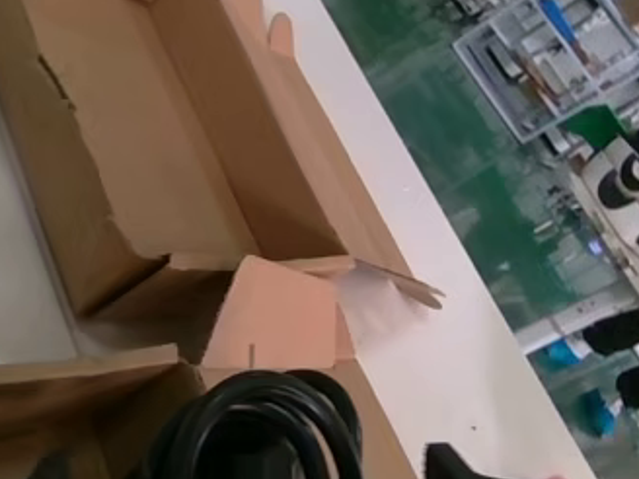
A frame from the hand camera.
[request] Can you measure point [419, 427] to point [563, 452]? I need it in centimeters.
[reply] ~25.2 cm
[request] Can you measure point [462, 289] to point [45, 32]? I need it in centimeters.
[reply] ~47.9 cm
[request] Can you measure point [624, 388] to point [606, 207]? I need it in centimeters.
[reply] ~156.3 cm
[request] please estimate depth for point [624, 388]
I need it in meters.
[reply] ~3.226 m
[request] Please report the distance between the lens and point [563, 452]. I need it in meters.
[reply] ~0.712 m
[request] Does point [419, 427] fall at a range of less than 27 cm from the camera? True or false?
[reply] False
